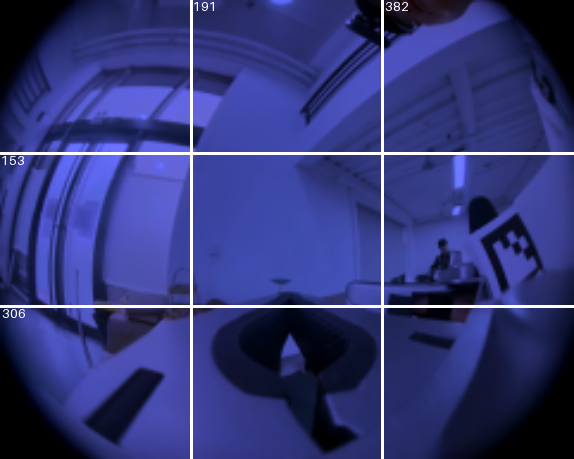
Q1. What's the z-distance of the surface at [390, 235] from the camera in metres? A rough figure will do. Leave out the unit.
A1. 3.4

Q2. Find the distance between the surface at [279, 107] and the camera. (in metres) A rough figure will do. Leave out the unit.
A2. 1.8

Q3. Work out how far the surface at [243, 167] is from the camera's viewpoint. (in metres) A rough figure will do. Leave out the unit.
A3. 1.3

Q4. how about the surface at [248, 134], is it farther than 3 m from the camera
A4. No

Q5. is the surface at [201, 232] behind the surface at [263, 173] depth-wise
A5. No

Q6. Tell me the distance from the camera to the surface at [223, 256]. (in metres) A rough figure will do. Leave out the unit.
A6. 1.1

